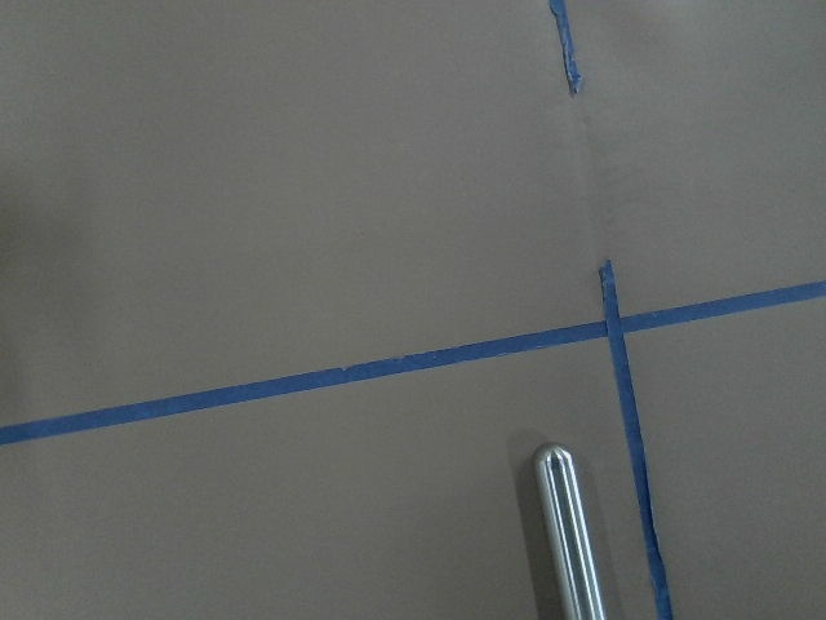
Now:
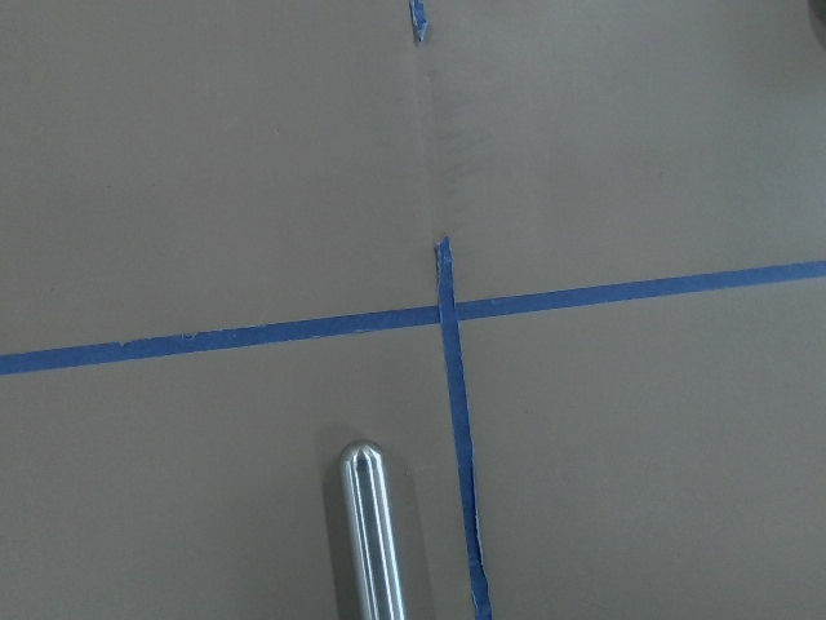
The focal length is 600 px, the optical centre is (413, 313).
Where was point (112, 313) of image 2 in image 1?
[334, 342]
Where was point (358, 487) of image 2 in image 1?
[553, 483]
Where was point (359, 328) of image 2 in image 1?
[538, 345]
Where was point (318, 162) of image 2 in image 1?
[495, 203]
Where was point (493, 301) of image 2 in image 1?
[653, 314]
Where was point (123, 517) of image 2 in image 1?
[352, 516]
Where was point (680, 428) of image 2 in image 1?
out of view
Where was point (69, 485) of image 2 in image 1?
[306, 490]
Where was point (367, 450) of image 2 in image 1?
[558, 450]
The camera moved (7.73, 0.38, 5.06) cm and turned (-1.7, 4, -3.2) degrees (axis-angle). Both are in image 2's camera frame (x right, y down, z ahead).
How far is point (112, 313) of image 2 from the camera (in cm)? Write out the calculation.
In image 1: (334, 342)
Lens distortion: small
With the camera's turn undone = (334, 342) rotated by (1.7, -4, 3.2) degrees = (290, 319)
Shift in x = 290 - 112 = 178 px
Pixels from centre = 290 - 413 = -123 px
Depth = (focal length * move right - pixels from centre * move ahead) / shift = (600 * 7.73 - (-123) * 5.06) / 178 = (4638 - (-622.38)) / 178 = 5260.38 / 178 = 29.6 cm
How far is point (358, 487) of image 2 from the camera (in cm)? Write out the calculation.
In image 1: (553, 483)
Lens distortion: small
With the camera's turn undone = (553, 483) rotated by (1.7, -4, 3.2) degrees = (500, 468)
Shift in x = 500 - 358 = 142 px
Pixels from centre = 500 - 413 = 87 px
Depth = (focal length * move right - pixels from centre * move ahead) / shift = (600 * 7.73 - 87 * 5.06) / 142 = (4638 - 440.22) / 142 = 4197.78 / 142 = 29.6 cm
